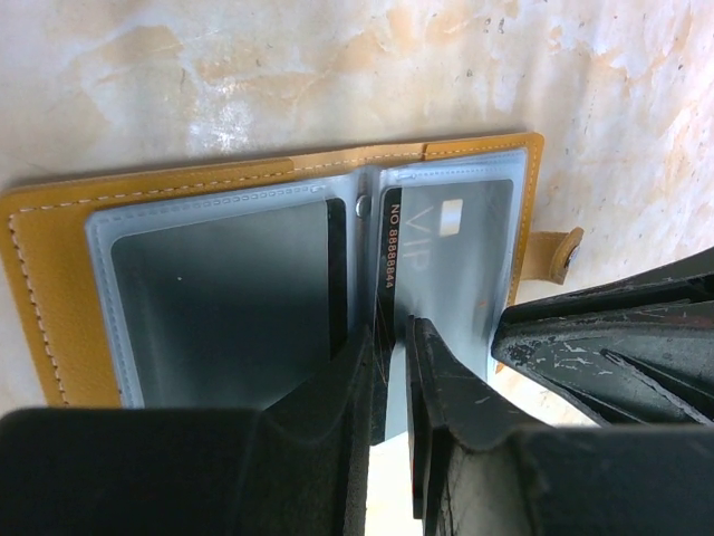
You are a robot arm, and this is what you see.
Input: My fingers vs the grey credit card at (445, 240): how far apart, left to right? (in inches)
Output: 0.6 inches to the right
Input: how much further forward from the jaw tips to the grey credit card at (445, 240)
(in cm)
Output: 2.4 centimetres
